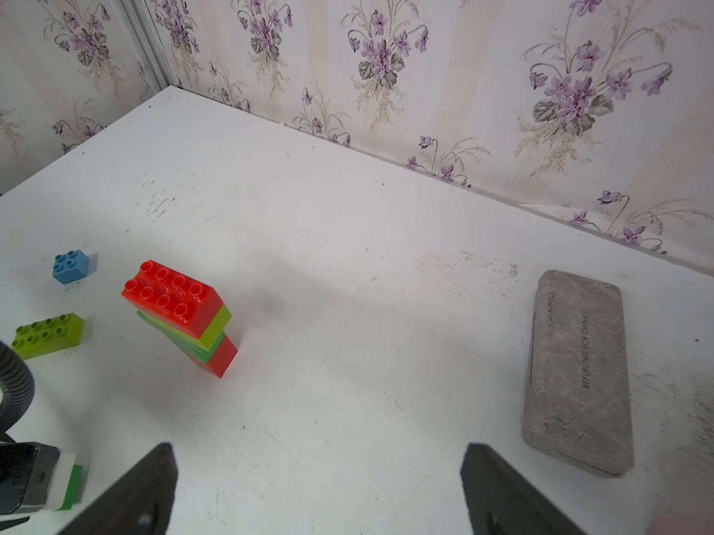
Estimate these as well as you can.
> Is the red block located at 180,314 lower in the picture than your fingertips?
no
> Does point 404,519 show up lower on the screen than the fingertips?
yes
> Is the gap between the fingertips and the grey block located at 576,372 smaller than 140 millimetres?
no
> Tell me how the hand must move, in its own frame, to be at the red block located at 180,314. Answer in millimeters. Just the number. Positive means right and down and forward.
(-91, 25, 117)
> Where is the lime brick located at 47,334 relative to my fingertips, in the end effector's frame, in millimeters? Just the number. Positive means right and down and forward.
(-308, 123, 232)
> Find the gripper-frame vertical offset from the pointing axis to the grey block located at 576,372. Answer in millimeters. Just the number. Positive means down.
95
